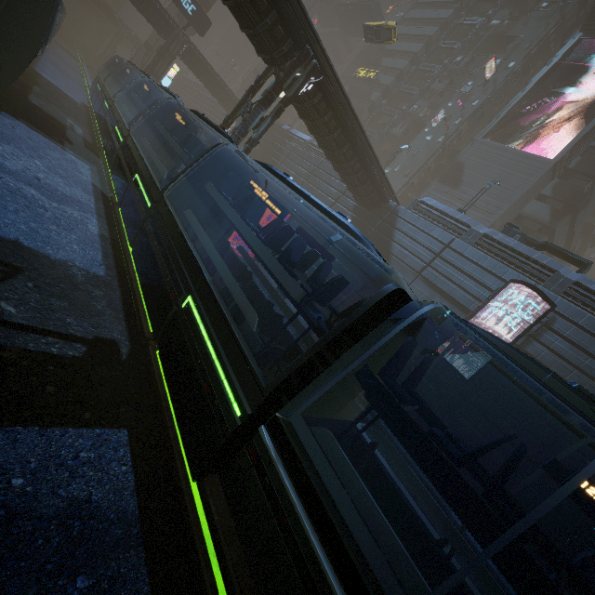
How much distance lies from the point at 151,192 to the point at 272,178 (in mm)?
4803

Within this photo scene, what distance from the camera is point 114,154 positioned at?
15438 mm

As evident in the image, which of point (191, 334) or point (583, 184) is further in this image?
point (583, 184)

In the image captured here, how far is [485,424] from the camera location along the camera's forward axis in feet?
55.6

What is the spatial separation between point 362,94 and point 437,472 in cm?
5810

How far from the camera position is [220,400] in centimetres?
515

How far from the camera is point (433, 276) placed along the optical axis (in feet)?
70.9

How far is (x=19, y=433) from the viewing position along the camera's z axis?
483 cm

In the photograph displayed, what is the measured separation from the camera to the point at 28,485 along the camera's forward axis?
14.5 ft

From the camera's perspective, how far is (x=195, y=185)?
32.2 ft

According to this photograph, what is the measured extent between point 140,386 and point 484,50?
62.3 m

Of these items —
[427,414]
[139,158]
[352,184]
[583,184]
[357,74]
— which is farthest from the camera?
[357,74]

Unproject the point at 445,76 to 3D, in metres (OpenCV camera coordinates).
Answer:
(22.07, -32.86, 44.28)

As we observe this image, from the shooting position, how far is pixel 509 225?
23250 mm

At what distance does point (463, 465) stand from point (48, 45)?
239 feet

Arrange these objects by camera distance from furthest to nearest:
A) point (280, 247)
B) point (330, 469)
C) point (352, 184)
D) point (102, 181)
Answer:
point (352, 184) > point (102, 181) > point (280, 247) > point (330, 469)

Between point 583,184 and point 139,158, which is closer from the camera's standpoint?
point 139,158

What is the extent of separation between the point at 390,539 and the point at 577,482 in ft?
6.23

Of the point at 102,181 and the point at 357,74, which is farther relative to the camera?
the point at 357,74

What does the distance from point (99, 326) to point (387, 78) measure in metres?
55.7

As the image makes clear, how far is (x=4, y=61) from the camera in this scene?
12383 mm

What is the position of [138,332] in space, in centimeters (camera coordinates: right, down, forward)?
(-478, 105, 897)

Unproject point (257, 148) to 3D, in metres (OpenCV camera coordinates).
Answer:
(-5.57, -21.05, 41.97)
